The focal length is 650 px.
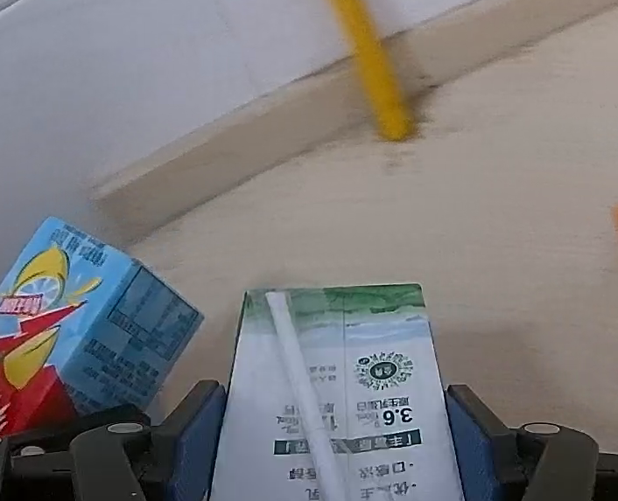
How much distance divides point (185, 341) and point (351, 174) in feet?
0.615

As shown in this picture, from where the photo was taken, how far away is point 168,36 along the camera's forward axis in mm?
363

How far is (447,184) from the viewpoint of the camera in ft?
1.149

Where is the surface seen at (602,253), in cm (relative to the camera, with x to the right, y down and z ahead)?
(13.5, 0.1, 28.1)

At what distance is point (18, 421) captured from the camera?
19.4 centimetres

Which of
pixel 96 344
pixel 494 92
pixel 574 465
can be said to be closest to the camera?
pixel 574 465

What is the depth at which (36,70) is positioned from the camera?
34.7 centimetres

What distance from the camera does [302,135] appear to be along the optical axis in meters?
0.411

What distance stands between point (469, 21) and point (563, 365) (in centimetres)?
25.1

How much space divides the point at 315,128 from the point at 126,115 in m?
0.119

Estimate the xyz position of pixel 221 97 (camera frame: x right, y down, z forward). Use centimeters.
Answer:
(-5.5, -9.5, 39.6)

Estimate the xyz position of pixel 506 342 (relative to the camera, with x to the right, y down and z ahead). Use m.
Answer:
(0.083, 0.039, 0.267)

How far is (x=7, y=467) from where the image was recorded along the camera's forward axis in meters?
0.083

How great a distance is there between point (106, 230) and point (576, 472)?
385 mm

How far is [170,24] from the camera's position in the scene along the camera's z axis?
360 mm

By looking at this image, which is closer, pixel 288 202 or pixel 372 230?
pixel 372 230

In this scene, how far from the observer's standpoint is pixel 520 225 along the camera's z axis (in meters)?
0.312

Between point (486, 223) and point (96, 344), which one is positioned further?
point (486, 223)

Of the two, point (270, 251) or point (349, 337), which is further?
point (270, 251)

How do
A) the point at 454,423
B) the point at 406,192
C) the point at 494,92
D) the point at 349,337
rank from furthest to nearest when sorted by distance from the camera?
the point at 494,92, the point at 406,192, the point at 349,337, the point at 454,423

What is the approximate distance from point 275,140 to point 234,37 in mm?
71

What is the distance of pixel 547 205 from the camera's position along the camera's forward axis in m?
0.314
